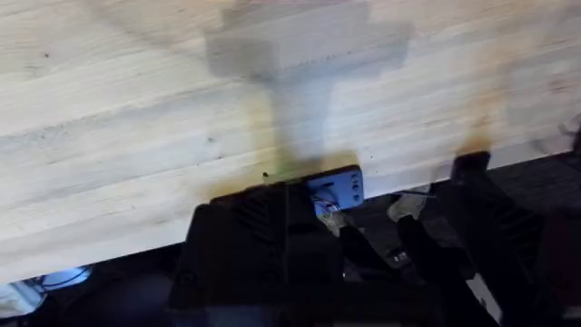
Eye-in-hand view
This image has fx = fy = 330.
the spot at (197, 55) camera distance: 30.4 centimeters
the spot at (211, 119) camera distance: 35.0 centimeters
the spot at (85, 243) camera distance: 45.2 centimeters
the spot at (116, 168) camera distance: 37.6 centimeters
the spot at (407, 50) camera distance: 32.8 centimeters
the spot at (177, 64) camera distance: 30.7 centimeters
